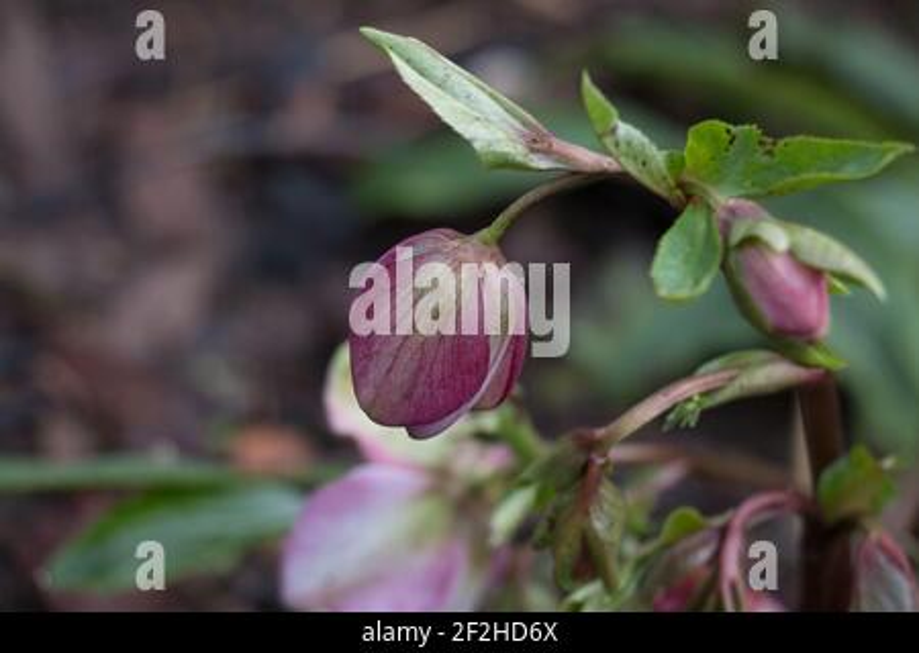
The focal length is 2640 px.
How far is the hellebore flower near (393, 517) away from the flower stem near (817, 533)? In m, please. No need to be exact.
0.08 m

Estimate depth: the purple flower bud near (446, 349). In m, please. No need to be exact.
0.42 m

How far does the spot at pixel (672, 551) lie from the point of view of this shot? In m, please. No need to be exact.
0.47 m

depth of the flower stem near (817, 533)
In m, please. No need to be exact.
0.49 m

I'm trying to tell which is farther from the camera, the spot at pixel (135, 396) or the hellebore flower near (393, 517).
the spot at pixel (135, 396)

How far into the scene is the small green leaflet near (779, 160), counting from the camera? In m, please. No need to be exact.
0.43 m

